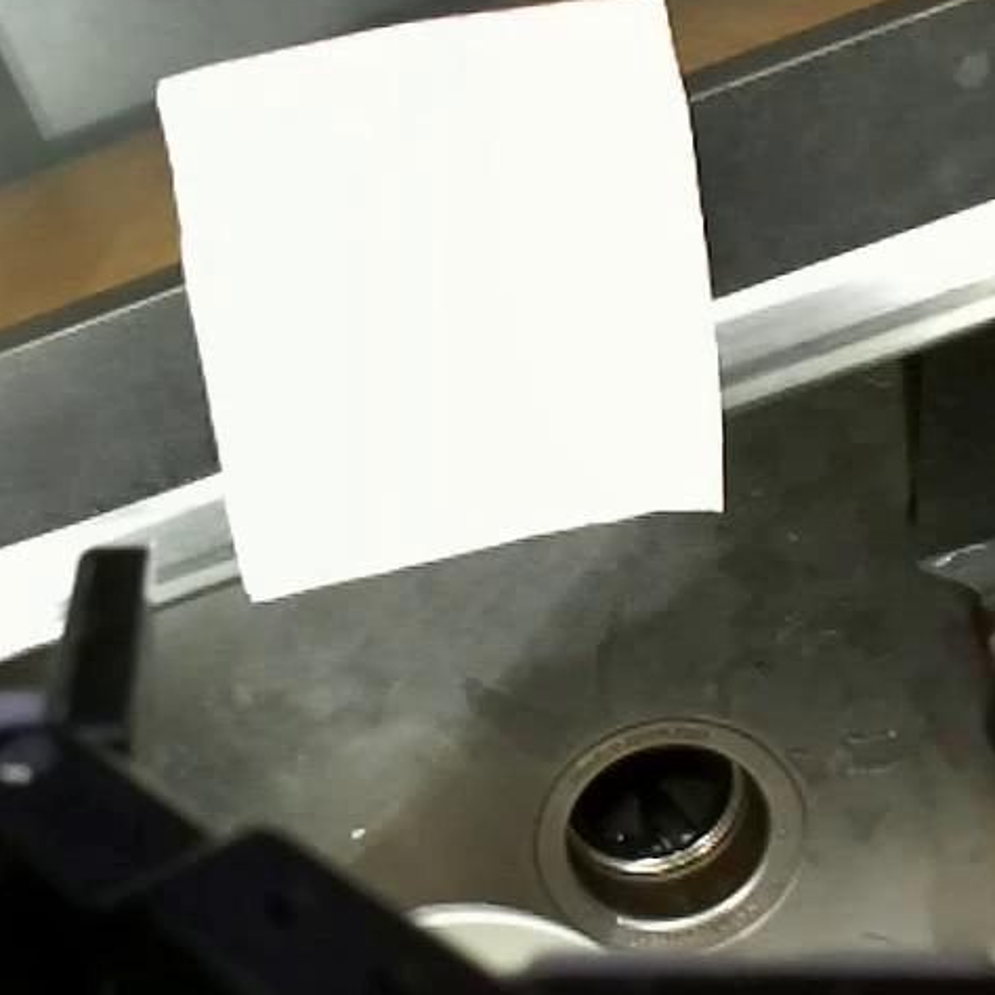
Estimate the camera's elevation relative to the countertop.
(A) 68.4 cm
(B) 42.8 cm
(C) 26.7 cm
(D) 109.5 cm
(B) 42.8 cm
